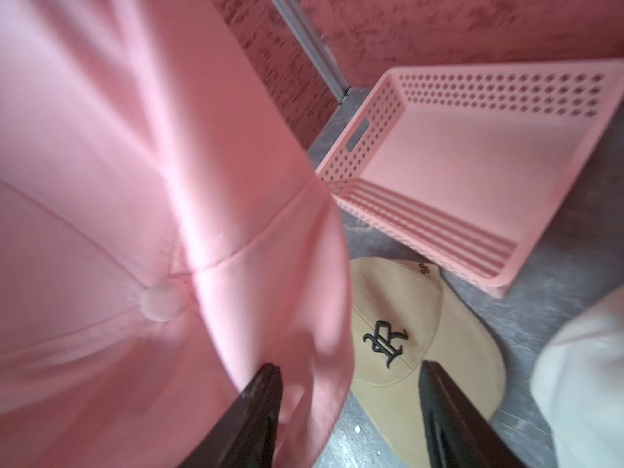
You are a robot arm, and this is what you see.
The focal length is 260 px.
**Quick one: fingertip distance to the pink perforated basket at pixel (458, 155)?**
~40.1 centimeters

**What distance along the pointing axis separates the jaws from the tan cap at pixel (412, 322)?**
~16.4 centimeters

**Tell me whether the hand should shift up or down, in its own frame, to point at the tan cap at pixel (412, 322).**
down

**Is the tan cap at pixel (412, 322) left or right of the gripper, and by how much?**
right 7.4 centimeters

